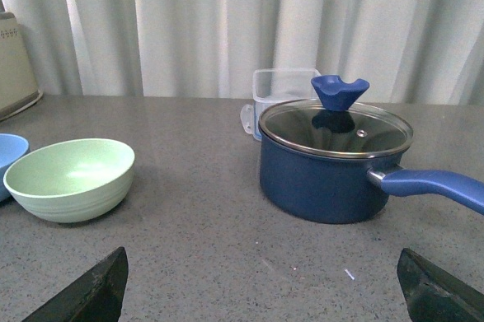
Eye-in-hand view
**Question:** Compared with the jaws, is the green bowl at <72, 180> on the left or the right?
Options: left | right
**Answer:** left

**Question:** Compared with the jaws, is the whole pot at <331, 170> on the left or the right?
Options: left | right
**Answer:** right

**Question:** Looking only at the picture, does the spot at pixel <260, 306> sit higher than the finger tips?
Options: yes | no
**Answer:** no

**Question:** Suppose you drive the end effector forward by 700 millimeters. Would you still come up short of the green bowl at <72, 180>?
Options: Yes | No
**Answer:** No

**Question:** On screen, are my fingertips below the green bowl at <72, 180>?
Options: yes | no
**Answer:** yes

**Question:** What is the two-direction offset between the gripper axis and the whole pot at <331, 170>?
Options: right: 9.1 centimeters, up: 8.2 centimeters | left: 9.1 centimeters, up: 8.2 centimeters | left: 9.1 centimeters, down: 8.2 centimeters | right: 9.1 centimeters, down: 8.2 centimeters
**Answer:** right: 9.1 centimeters, down: 8.2 centimeters

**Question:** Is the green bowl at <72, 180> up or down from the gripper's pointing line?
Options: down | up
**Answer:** down

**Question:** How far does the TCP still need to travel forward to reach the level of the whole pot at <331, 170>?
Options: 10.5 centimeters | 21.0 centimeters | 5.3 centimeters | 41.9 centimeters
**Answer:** 21.0 centimeters

